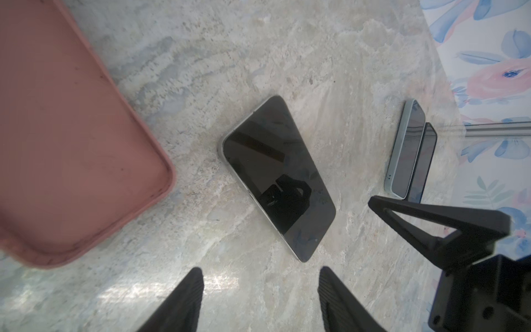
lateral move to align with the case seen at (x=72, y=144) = 9.3 cm to the left
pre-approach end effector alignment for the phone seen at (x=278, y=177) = 1.7 cm to the right / 0.9 cm up
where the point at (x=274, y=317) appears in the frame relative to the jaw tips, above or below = below
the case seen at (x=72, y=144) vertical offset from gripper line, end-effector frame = 5.7 cm up
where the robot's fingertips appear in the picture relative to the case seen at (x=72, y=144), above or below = below
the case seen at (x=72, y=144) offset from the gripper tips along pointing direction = 2.8 cm
